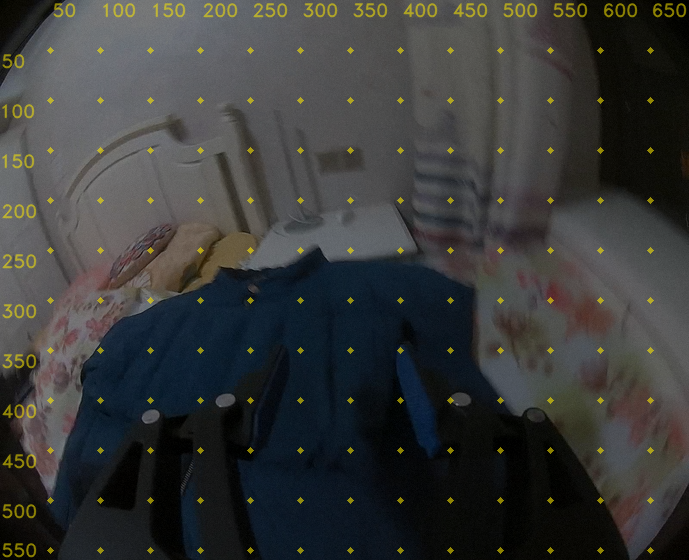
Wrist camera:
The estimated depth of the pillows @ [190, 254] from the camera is 85.0cm.
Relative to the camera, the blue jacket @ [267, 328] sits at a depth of 29.8cm.
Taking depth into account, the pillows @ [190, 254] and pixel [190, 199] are 30.8cm apart.
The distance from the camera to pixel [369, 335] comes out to 25.5cm.
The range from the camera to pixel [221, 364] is 26.5cm.
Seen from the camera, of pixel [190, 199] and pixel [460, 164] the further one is pixel [190, 199].
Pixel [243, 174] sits 91.3cm from the camera.
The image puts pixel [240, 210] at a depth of 103.5cm.
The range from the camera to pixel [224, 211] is 101.2cm.
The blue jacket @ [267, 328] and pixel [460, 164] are 64.9cm apart.
